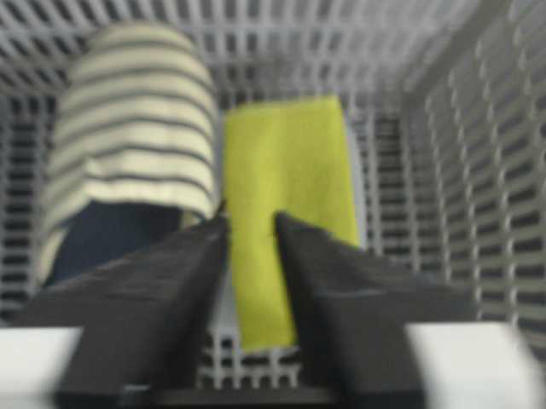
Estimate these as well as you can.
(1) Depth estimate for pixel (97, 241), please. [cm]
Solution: 30.4 centimetres
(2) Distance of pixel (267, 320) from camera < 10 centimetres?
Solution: No
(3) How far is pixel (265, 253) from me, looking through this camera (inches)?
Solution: 12.8 inches
